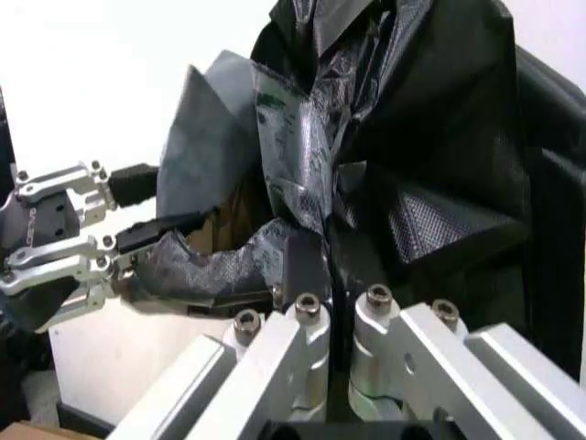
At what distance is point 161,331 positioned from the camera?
1.758ft

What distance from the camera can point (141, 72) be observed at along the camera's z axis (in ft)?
1.526

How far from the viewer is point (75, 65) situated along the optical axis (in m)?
0.532

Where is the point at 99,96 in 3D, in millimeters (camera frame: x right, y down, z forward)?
(-335, -165, 516)

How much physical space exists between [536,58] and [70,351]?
900 mm

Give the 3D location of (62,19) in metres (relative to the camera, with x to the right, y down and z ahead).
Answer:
(-0.411, -0.274, 0.530)

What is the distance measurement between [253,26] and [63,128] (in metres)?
0.451

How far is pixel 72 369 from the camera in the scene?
0.689 metres

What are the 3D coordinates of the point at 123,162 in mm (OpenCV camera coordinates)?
(-290, -77, 512)

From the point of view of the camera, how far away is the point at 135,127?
0.488m

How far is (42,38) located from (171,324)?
0.483 meters

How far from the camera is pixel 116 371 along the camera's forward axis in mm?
616

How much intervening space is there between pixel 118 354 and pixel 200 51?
482mm

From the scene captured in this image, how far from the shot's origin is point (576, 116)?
0.205 metres

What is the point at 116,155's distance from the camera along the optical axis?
518 mm

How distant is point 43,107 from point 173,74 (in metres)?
0.364

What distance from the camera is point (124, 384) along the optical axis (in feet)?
2.006

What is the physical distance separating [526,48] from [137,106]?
1.667 feet
